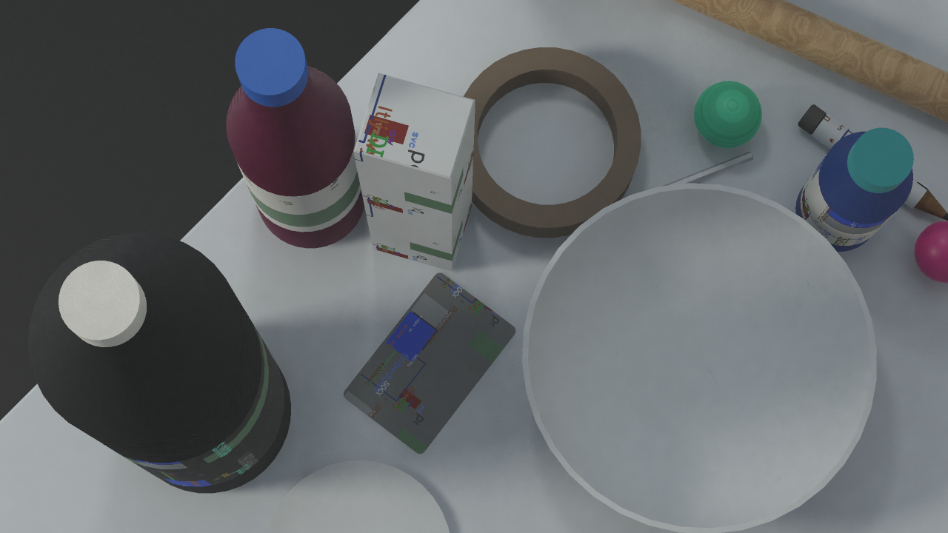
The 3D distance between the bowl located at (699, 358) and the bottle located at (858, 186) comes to 14 cm.
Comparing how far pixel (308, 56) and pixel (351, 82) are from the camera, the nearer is pixel (351, 82).
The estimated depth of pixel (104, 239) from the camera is 77 cm.
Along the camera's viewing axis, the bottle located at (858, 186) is 92 cm out.
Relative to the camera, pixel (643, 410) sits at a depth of 98 cm.
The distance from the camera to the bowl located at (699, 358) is 99 cm.
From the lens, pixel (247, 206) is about 101 cm away.
